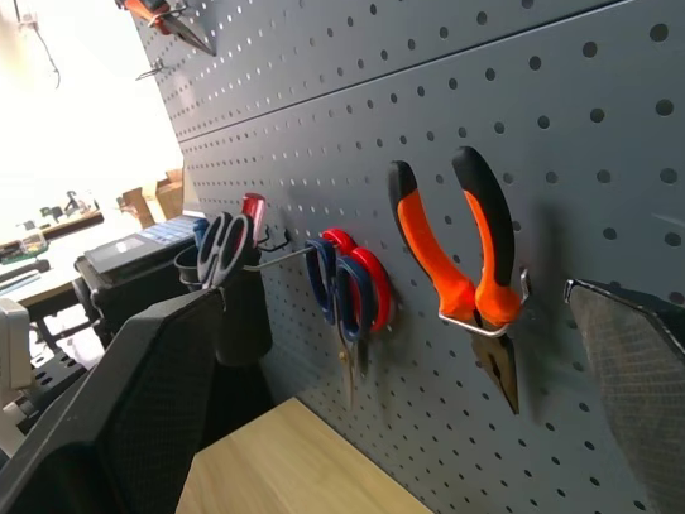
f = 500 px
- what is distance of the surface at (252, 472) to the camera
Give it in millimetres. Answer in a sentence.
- The camera is separated from the surface at (252, 472) by 579 millimetres.
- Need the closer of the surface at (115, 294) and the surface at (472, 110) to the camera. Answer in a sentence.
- In this photo, of the surface at (115, 294) and the surface at (472, 110), the one closer to the camera is the surface at (472, 110).
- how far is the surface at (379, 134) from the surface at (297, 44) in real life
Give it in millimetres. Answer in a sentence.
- The actual distance between the surface at (297, 44) and the surface at (379, 134) is close to 98 millimetres.
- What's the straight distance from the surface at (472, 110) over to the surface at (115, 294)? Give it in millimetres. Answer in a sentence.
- Between the surface at (472, 110) and the surface at (115, 294), the distance is 697 millimetres.
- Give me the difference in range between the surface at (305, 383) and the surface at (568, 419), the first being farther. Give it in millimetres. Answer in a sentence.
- The depth of the surface at (305, 383) minus the depth of the surface at (568, 419) comes out to 376 millimetres.
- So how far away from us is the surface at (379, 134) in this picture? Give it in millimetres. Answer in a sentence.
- In camera coordinates, the surface at (379, 134) has a depth of 300 millimetres.
